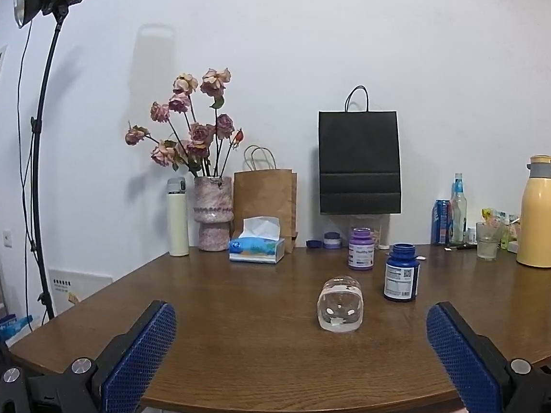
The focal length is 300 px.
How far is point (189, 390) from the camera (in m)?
0.251
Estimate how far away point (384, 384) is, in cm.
26.7
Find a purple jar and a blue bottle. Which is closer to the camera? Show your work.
Purple jar: pixel (362, 243), depth ≈ 70.4 cm
Blue bottle: pixel (402, 267), depth ≈ 48.8 cm
Compare the depths: 48.8 < 70.4
Closer: blue bottle
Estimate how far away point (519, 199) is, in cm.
103.0
